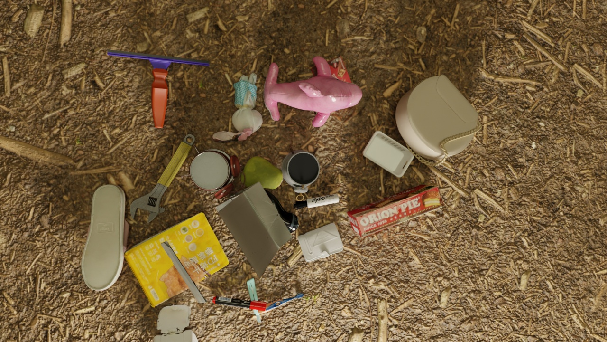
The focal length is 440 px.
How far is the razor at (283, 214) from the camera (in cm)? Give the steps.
Opposite edges: (267, 190), (293, 232)
Real span parallel to the image plane ≈ 13.6 cm
Span in the image = sqrt((293 - 267)^2 + (232 - 190)^2) = 49 px
Distance = focal length * real span / span in the image = 440 * 13.6 / 49 = 122.1 cm
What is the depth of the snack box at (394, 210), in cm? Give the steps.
Opposite edges: (350, 225), (440, 192)
Real span parallel to the image plane ≈ 25.8 cm
Span in the image = sqrt((440 - 350)^2 + (225 - 192)^2) = 96 px
Distance = focal length * real span / span in the image = 440 * 25.8 / 96 = 118.2 cm
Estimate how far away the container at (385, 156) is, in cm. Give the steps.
Opposite edges: (368, 141), (408, 166)
Real span parallel to the image plane ≈ 13.1 cm
Span in the image = sqrt((408 - 368)^2 + (166 - 141)^2) = 47 px
Distance = focal length * real span / span in the image = 440 * 13.1 / 47 = 122.6 cm
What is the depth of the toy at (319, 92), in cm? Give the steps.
Opposite edges: (263, 92), (362, 92)
Real span parallel to the image plane ≈ 25.5 cm
Span in the image = 362 - 263 = 99 px
Distance = focal length * real span / span in the image = 440 * 25.5 / 99 = 113.3 cm
